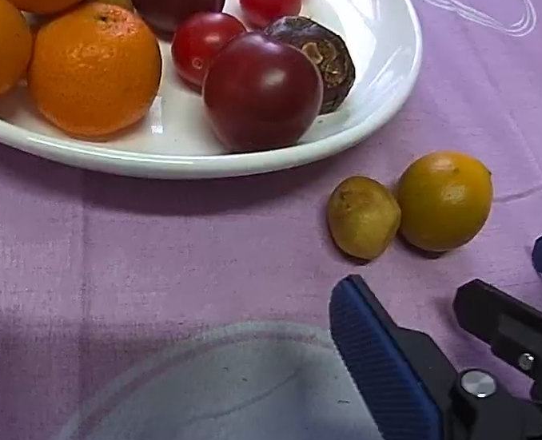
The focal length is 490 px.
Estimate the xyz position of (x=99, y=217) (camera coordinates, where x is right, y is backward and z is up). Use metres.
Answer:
(-0.055, -0.152, 0.000)

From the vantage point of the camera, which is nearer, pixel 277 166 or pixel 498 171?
pixel 277 166

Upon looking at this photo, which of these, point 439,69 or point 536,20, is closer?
point 439,69

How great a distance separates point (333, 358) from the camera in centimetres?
15.5

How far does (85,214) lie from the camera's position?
5.92 inches

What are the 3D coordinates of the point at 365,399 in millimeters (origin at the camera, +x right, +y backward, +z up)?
(23, -104, -40)

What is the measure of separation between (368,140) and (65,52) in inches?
5.21

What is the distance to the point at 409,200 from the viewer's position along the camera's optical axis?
174 mm

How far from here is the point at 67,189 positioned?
15.2 centimetres

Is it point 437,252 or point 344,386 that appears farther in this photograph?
point 437,252

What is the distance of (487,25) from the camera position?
30.5cm

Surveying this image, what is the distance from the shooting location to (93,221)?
5.92 inches

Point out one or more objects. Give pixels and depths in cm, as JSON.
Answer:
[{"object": "white oval plate", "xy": [381, 1], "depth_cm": 23.3}, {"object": "orange-yellow fruit", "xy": [445, 200], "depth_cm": 16.8}, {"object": "small yellow-brown fruit", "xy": [363, 215], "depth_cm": 16.2}]

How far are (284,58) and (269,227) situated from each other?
0.190ft

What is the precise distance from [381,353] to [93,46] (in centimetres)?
11.5

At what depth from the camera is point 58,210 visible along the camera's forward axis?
0.485 ft

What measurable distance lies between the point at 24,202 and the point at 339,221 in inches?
4.13

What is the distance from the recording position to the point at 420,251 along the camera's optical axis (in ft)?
0.621
